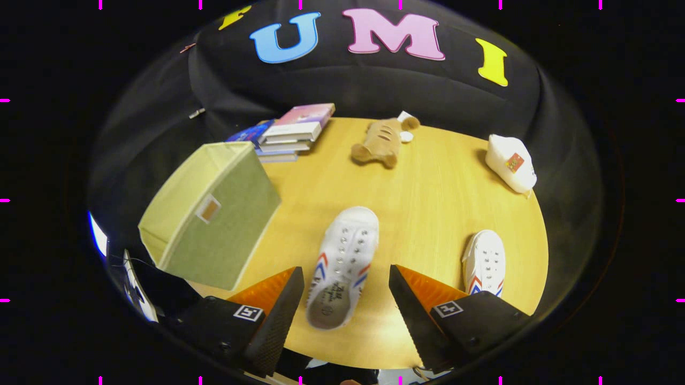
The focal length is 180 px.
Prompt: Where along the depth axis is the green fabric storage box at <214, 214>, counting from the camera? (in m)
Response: 0.210 meters

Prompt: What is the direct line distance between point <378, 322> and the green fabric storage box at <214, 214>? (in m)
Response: 0.305 meters

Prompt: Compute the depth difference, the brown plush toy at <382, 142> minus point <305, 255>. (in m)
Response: 0.117 meters

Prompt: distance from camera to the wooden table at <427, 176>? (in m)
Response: 0.389 meters

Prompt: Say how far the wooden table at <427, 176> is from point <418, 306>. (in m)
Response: 0.373 meters

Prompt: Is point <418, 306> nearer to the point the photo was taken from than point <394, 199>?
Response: yes

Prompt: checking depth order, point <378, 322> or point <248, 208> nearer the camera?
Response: point <378, 322>

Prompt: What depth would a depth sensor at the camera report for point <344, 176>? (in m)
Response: 0.416 meters

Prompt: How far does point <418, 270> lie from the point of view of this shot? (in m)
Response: 0.248 meters

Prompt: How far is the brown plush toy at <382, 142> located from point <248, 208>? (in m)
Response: 0.343 meters

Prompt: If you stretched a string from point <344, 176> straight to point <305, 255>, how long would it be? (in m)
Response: 0.227 meters

